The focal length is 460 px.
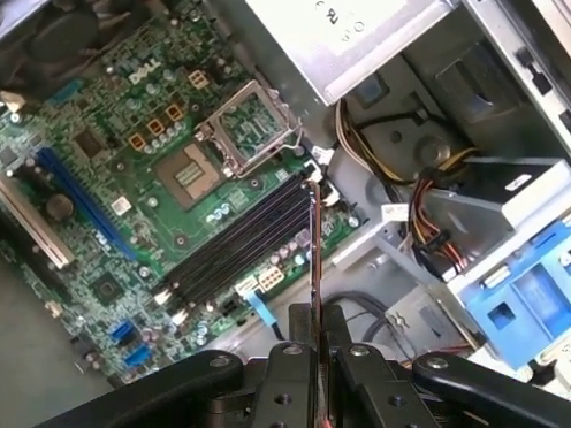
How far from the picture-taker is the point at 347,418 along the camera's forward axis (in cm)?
10.6

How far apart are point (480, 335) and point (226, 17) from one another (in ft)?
0.910

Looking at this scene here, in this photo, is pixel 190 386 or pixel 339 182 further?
pixel 339 182

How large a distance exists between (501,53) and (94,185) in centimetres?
29.6

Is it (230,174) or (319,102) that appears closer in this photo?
(319,102)

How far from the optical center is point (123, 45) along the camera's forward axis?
0.343 metres

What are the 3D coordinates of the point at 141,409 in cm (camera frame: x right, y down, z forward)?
(-2.8, 3.8, 9.0)

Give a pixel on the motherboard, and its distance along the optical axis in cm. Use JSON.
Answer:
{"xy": [121, 178], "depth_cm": 35.7}

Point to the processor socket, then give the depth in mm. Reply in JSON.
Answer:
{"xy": [191, 174], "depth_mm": 358}

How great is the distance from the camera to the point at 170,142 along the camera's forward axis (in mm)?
353

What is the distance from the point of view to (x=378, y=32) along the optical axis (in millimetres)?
212

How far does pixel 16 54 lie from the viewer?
0.758 ft

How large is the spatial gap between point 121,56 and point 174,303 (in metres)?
0.195

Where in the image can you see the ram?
(317,260)

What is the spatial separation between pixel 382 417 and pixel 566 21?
19.8 cm

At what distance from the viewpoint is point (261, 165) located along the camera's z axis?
36.1cm

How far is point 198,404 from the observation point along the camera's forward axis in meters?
0.102

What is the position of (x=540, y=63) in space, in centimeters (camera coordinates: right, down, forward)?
(11.9, -7.0, 20.7)

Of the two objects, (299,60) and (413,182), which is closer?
(299,60)

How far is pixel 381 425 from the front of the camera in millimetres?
82
